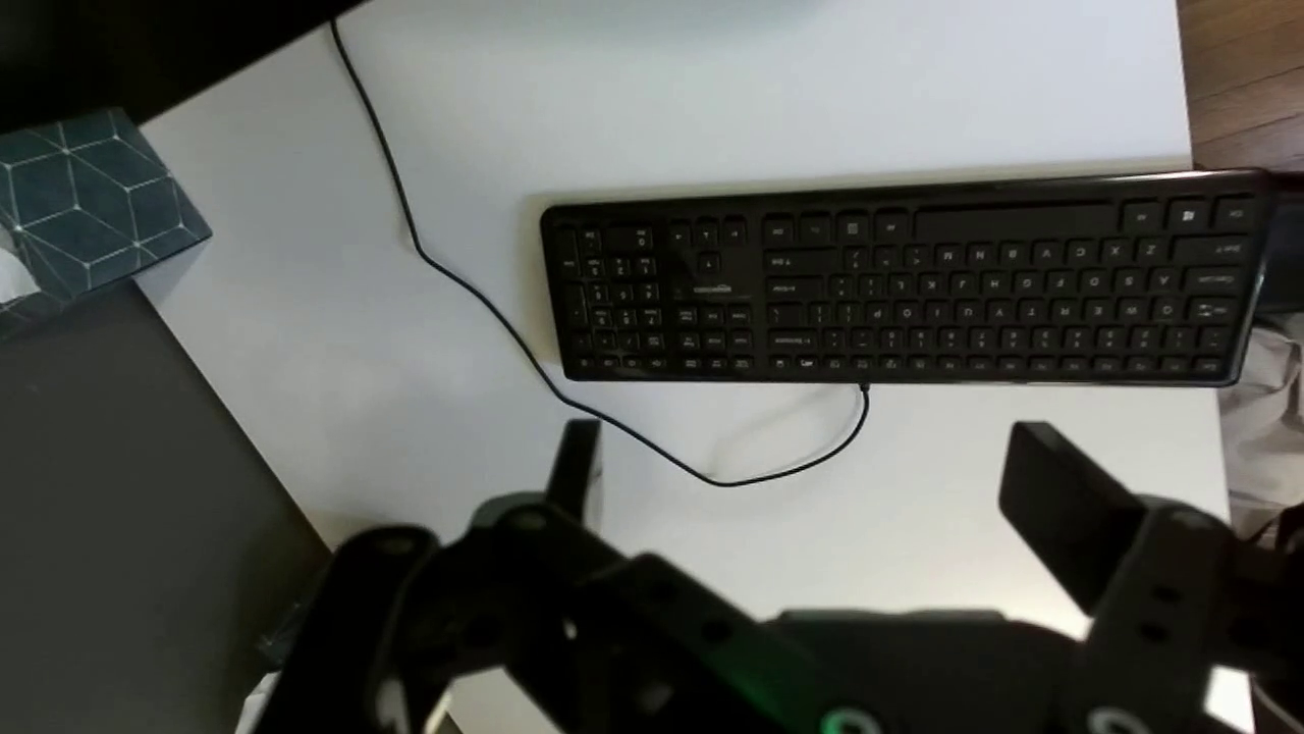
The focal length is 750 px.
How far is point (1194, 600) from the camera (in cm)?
9.0
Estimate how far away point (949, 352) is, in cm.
50.0
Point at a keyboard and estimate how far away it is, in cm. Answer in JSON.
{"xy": [1066, 278], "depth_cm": 45.9}
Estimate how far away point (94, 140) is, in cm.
55.1
